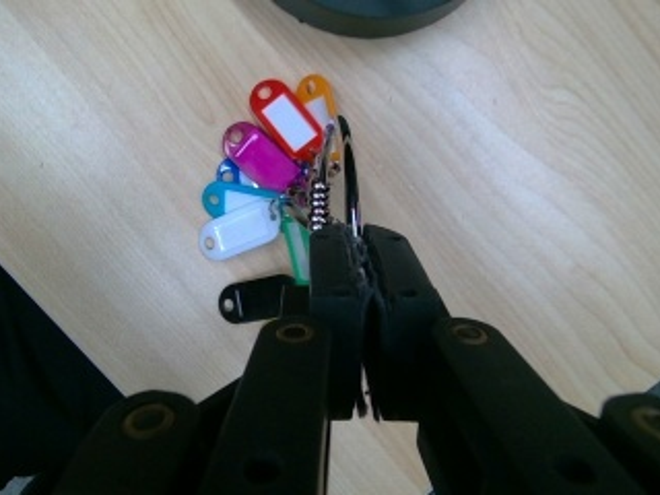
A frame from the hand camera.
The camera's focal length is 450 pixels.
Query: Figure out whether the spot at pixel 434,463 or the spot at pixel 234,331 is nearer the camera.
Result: The spot at pixel 434,463 is in front.
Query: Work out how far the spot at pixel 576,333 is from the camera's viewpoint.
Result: About 264 millimeters from the camera.
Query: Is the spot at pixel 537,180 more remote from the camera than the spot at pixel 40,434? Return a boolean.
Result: false
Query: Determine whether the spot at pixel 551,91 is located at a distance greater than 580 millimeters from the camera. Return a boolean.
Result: false
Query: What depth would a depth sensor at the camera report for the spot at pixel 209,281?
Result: Roughly 242 millimeters.
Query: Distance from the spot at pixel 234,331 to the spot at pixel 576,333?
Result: About 198 millimeters, straight-line.
